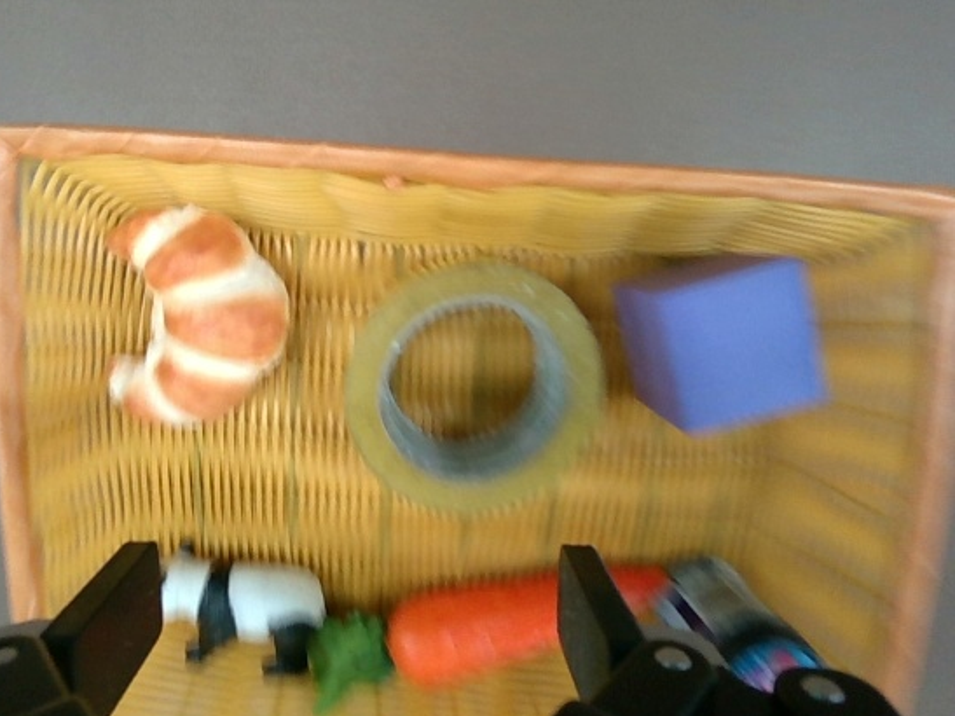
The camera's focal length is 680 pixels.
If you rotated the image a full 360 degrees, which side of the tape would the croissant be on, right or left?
Left
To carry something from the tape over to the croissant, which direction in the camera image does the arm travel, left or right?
Left
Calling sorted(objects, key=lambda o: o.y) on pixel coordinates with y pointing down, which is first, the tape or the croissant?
The croissant
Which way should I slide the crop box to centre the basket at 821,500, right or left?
Right
